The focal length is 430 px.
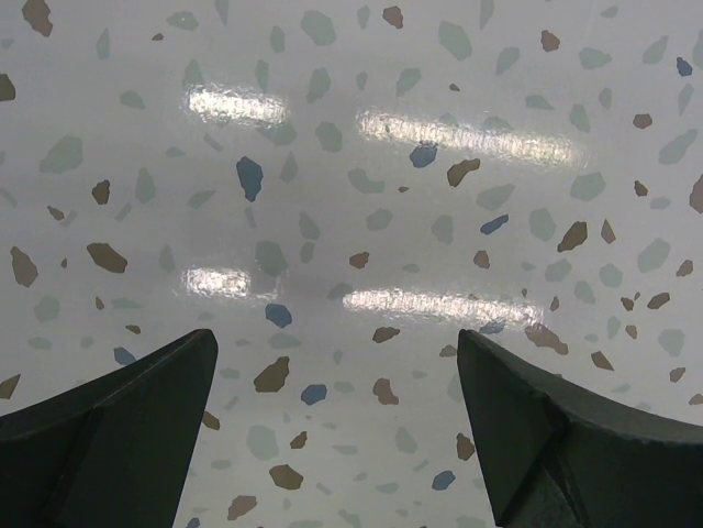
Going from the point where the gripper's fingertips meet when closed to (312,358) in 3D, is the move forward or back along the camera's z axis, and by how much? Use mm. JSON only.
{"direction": "forward", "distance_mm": 91}

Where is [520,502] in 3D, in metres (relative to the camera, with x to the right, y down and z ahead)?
(0.035, 0.051, 0.093)

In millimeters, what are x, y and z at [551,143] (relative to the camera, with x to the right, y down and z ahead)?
(101, -65, 222)

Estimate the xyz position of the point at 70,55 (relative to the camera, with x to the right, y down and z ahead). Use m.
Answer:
(-0.134, -0.099, 0.197)

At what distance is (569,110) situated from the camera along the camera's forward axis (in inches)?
8.60

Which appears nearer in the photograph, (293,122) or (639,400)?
(293,122)

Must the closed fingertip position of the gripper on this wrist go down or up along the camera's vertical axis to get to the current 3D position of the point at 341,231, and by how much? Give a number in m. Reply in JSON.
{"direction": "up", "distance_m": 0.043}

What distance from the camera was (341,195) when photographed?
22.0cm

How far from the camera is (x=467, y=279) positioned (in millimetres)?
235

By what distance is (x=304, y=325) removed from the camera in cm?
23.5

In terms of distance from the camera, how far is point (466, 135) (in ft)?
0.715

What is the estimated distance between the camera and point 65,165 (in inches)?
8.17

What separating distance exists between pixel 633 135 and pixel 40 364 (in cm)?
34.0

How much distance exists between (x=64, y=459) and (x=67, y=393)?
0.077 feet

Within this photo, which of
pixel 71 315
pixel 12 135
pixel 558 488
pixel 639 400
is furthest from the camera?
pixel 639 400

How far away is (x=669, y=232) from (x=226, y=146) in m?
0.244

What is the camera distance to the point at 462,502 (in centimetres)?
26.9

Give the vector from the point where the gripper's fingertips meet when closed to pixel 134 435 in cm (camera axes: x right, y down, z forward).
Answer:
(-4.1, 1.2, -5.6)

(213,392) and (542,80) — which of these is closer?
(542,80)

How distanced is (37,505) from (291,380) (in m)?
0.179

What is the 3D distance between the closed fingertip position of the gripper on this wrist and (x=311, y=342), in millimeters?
92

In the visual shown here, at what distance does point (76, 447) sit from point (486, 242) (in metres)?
0.202

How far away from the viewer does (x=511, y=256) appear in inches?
9.22

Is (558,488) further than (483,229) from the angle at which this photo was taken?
No

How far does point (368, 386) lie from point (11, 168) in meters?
0.213

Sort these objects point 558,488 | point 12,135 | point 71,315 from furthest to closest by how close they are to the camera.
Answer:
point 71,315 > point 12,135 > point 558,488

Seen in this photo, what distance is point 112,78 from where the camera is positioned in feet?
0.657
